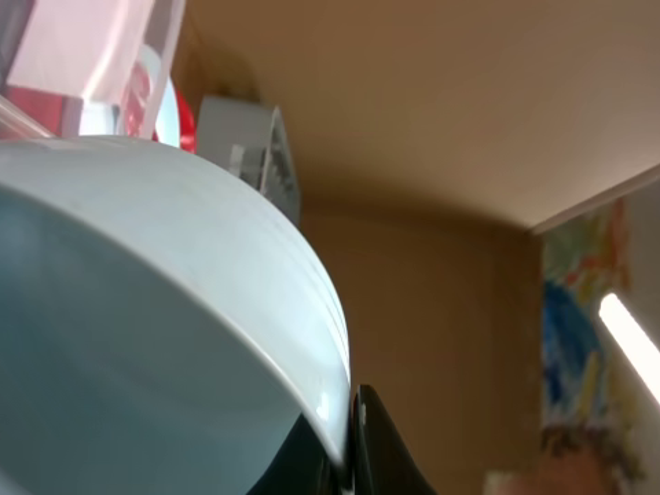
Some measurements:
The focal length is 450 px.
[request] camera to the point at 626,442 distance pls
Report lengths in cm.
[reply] 203.1 cm
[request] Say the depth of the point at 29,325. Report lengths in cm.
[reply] 11.8 cm
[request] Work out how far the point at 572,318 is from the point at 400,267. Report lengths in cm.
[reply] 145.0 cm
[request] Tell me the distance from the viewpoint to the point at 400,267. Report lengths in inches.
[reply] 45.6 in
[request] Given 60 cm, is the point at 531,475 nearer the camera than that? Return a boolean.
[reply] false
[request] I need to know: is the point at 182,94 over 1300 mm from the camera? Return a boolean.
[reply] false
